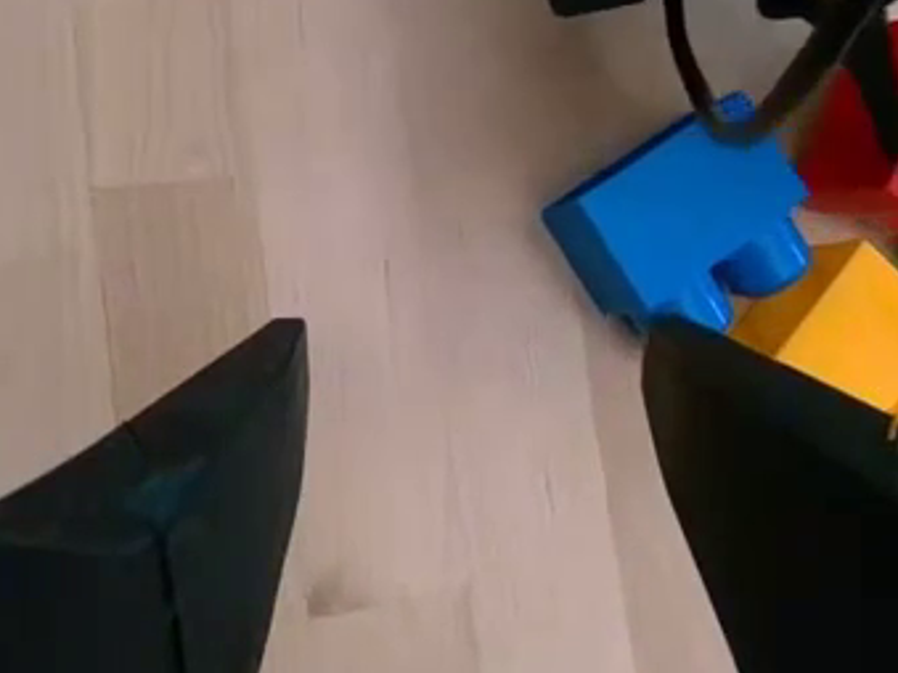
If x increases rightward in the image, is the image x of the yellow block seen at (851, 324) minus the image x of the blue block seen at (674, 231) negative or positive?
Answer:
positive
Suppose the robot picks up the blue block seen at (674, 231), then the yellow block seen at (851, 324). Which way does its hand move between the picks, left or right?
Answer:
right
